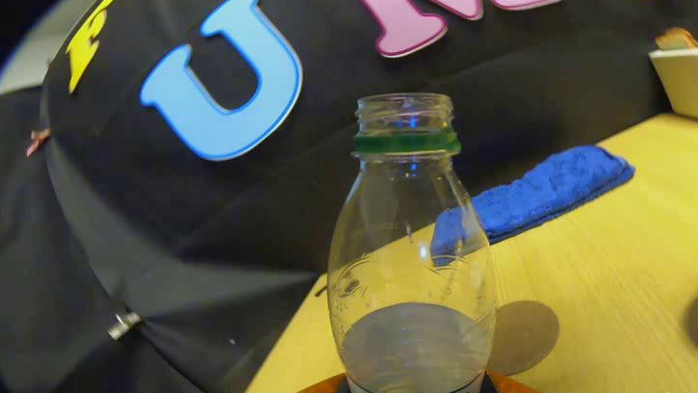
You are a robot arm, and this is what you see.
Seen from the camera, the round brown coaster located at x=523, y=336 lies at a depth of 7.9in.
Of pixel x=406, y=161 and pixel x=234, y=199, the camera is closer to pixel x=406, y=161.
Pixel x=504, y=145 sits 19.4in from the camera.
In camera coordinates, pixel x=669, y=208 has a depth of 8.0in.
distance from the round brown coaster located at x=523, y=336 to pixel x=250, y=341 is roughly 27.5in
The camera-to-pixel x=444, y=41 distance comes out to 16.7in.
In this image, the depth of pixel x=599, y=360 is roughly 5.1in.
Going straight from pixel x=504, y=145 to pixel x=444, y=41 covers 9.1in.
